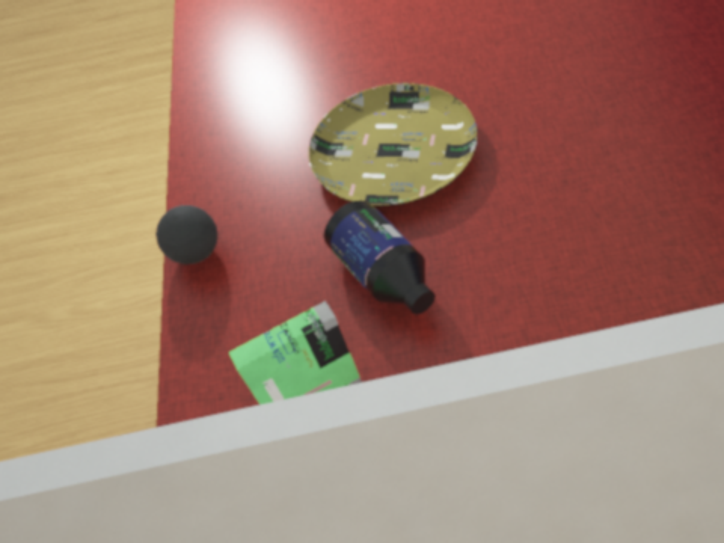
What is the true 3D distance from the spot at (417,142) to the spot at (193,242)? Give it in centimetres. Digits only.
29.5
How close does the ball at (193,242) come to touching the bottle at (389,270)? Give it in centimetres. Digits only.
12.8
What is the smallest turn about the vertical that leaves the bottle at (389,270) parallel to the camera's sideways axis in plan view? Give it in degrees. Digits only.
56
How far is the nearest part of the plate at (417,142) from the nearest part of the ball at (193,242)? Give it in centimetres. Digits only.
12.8
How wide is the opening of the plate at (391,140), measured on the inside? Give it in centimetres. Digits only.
20.5
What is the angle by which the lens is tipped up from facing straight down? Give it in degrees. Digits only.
38
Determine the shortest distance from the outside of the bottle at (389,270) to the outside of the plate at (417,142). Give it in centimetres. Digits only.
1.9
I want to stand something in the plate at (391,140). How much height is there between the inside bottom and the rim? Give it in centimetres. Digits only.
1.7
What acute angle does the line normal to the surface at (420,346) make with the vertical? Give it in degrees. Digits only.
0
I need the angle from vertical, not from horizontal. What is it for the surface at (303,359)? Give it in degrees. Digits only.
0
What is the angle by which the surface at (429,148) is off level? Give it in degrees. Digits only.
0
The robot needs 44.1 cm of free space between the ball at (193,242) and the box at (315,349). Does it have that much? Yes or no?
No.
